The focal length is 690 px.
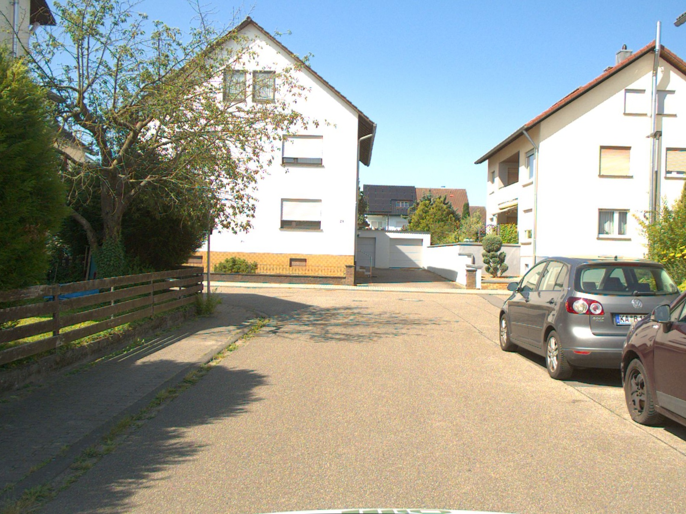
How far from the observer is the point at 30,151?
6566 millimetres

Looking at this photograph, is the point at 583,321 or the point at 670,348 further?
the point at 583,321

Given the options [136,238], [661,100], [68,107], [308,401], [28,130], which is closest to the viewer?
[28,130]

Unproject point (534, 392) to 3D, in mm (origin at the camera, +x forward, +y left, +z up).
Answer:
(7864, -2188, -1480)

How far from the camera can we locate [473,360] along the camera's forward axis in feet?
33.9

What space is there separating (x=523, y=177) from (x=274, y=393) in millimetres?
29370

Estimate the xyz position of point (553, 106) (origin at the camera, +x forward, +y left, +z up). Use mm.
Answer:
(31225, -9594, 6520)

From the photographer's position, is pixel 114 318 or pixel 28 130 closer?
pixel 28 130

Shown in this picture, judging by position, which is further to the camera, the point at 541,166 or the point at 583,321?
the point at 541,166

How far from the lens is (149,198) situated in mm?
14245

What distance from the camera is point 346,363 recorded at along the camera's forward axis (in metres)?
9.66

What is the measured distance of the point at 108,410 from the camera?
670 centimetres

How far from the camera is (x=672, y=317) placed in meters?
5.91

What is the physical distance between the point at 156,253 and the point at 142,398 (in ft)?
35.5

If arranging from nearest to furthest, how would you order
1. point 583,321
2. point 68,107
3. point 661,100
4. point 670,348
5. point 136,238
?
point 670,348
point 583,321
point 68,107
point 136,238
point 661,100

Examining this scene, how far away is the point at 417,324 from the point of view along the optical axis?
1494cm

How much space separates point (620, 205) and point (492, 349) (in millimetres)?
22931

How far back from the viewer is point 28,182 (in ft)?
22.1

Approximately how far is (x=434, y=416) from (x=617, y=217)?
91.1ft

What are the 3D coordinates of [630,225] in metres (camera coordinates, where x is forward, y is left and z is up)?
(31.69, -13.29, 1.41)

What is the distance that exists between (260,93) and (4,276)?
24.3 feet

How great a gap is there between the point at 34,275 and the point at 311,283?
22.7m

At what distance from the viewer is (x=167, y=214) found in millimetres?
17103
